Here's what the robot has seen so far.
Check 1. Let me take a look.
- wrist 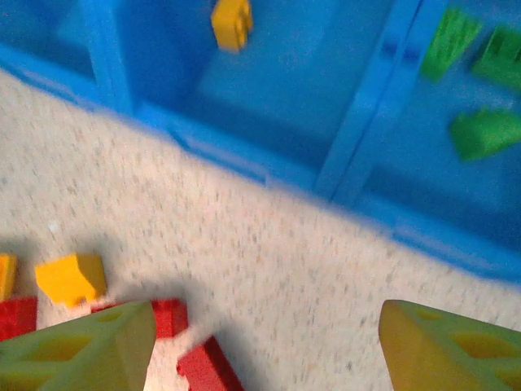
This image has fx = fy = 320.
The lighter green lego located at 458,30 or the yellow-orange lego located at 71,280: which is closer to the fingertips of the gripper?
the yellow-orange lego
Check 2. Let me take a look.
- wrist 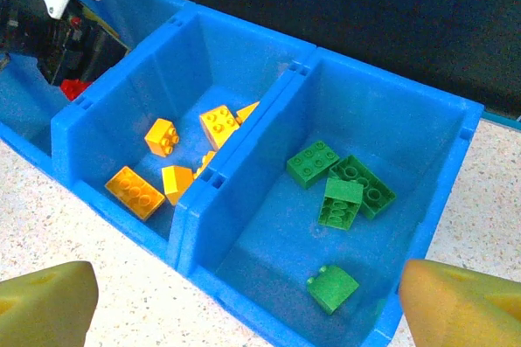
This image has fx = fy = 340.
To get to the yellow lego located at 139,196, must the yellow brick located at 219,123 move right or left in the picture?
left
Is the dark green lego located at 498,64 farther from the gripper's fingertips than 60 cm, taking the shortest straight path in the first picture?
no
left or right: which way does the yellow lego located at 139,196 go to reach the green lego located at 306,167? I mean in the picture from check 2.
right
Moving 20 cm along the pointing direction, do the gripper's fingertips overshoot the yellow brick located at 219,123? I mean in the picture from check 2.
no
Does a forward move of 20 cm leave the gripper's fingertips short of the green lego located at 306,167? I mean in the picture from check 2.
yes
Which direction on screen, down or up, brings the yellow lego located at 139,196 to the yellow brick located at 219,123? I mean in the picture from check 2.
up
